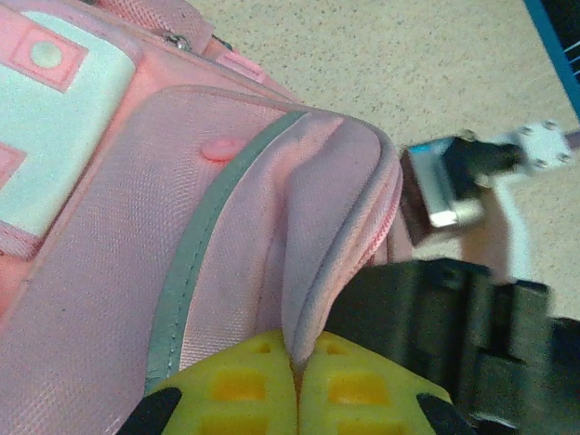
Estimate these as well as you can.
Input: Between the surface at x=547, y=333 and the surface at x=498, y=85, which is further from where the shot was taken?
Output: surface at x=498, y=85
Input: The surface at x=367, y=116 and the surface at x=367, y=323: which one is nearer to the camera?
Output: surface at x=367, y=323
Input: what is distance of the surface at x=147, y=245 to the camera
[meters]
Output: 0.124
